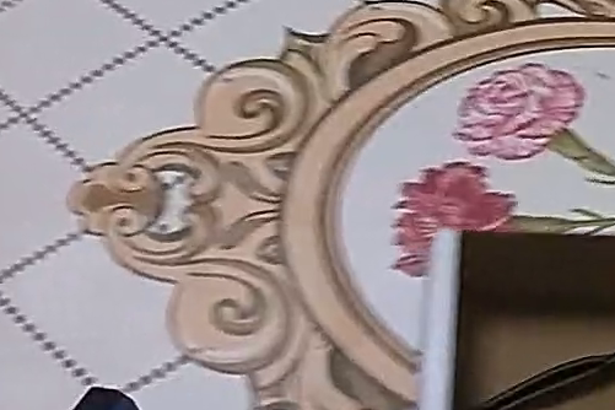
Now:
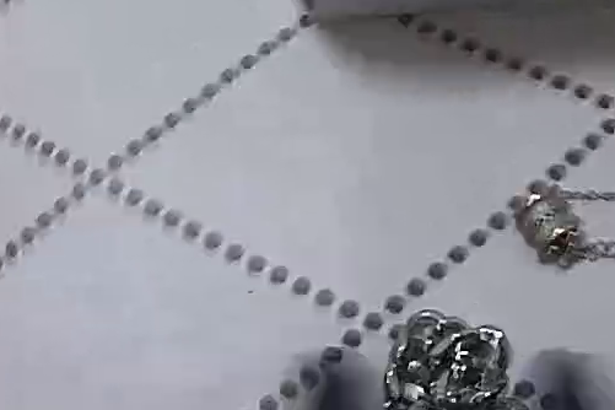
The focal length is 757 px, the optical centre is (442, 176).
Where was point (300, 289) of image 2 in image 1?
out of view
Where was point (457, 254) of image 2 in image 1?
out of view
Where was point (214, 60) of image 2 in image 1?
out of view
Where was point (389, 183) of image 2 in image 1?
out of view
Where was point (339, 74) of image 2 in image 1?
out of view
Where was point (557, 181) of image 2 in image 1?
out of view
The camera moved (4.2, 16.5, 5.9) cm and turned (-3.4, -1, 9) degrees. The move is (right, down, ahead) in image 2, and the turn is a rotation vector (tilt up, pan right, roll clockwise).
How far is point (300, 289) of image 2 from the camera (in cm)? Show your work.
In image 1: out of view, so can't triangulate
Depth by eye ≈ 13.5 cm
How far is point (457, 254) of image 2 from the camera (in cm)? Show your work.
In image 1: out of view, so can't triangulate
Depth by eye ≈ 13.7 cm
